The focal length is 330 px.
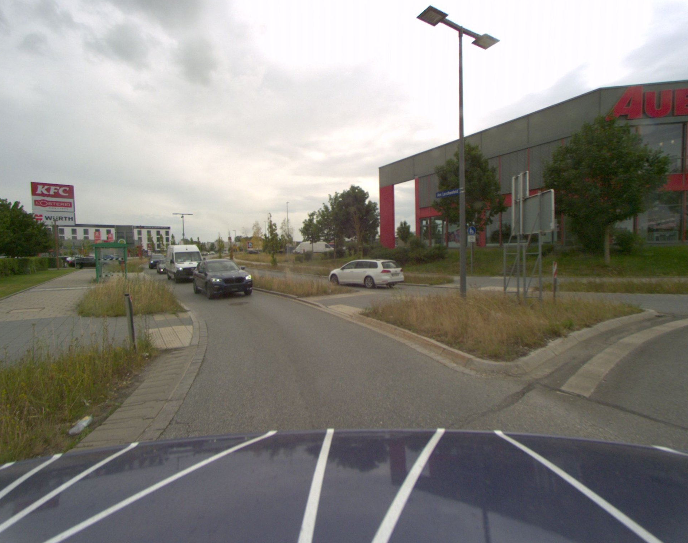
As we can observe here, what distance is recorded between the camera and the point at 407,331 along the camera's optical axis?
268 inches

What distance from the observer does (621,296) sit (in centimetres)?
1246

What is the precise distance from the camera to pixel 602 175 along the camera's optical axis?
16.6m

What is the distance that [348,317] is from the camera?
31.1 ft

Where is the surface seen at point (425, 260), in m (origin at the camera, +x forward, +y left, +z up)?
(27.22, -6.70, 0.95)

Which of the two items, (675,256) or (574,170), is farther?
(675,256)

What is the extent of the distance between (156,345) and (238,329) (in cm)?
200

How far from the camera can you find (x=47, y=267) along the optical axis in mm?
34778

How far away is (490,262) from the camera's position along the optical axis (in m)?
23.9

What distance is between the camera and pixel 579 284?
46.9 feet

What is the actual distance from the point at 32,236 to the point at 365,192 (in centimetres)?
3011

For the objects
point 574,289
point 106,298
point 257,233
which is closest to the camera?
point 106,298

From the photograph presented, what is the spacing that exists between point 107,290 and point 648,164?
88.1ft

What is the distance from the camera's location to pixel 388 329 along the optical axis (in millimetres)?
7247

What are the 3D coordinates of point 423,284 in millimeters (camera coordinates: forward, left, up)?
(17695, -4218, -681)

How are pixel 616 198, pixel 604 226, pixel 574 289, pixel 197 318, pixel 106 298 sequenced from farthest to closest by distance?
pixel 604 226 → pixel 616 198 → pixel 574 289 → pixel 106 298 → pixel 197 318

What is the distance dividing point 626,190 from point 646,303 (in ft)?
26.4

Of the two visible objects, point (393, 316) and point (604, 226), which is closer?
point (393, 316)

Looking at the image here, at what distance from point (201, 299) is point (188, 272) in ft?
26.5

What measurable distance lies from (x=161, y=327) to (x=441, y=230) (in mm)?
38001

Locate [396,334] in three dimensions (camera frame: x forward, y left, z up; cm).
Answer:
(687, -108, -131)

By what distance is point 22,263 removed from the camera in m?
26.9

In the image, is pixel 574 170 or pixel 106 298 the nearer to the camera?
pixel 106 298
